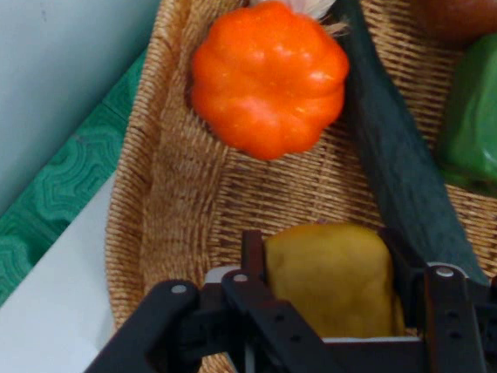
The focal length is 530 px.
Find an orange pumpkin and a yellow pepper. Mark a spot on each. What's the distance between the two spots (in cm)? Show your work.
Orange pumpkin: pixel (269, 76), depth ≈ 27.6 cm
Yellow pepper: pixel (330, 276), depth ≈ 16.5 cm
Offset across the image ≈ 8.9 cm
Depth offset = 27.6 - 16.5 = 11.1 cm
Distance = sqrt(offset across the image^2 + depth offset^2) = sqrt(8.9^2 + 11.1^2) = 14.2 cm
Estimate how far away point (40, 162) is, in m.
0.548
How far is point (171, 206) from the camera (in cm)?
31.5
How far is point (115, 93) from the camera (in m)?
0.567
